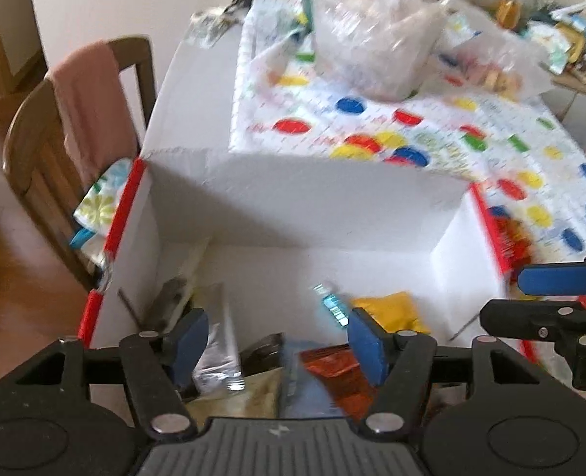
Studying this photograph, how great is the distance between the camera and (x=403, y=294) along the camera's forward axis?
12.78 inches

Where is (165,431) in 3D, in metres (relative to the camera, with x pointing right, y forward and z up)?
(-0.022, 0.056, -0.035)

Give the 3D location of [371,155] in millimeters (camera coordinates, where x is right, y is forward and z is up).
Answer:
(103, 458, 107)

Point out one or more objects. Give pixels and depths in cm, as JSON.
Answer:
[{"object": "white box", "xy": [302, 206], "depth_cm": 31.4}]

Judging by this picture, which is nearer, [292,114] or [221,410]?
[221,410]

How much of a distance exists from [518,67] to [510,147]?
214mm

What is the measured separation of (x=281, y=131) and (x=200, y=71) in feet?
0.727

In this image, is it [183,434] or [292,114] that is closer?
[183,434]

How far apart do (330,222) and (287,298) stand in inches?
3.08

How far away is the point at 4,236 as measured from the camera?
1.172 m

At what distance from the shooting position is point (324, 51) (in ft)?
1.716

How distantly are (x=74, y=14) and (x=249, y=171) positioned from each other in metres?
0.929

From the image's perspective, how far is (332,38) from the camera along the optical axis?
0.493m

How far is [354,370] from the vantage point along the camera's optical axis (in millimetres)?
219

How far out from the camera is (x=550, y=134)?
0.583m

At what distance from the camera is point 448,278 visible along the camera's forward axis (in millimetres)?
324

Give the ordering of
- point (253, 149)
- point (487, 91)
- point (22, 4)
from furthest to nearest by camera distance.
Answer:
point (22, 4)
point (487, 91)
point (253, 149)

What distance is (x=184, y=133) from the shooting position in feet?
1.485
